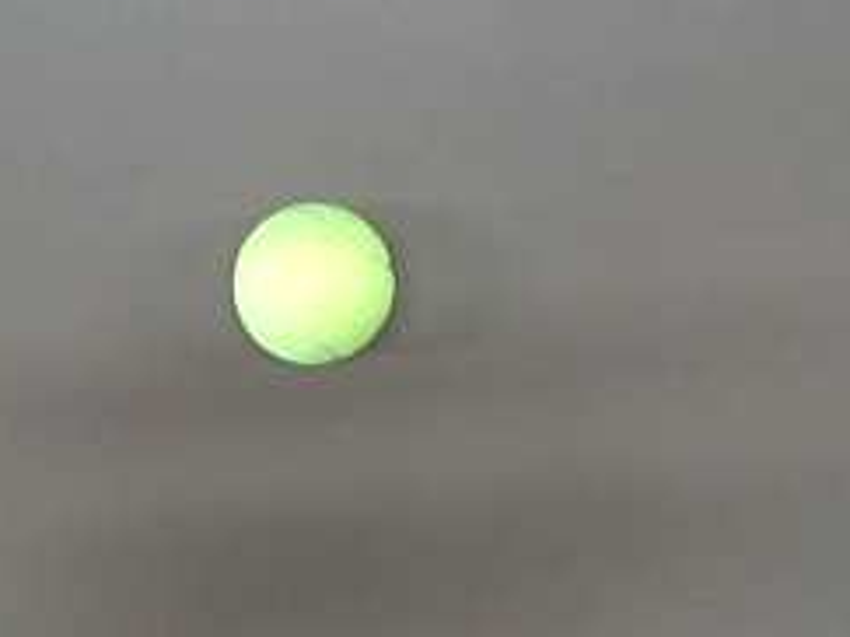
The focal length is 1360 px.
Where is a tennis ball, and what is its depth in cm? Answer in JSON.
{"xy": [309, 285], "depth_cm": 53.8}
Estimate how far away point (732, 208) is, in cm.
58.3
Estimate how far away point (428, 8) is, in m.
0.569
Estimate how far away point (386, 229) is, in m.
0.587
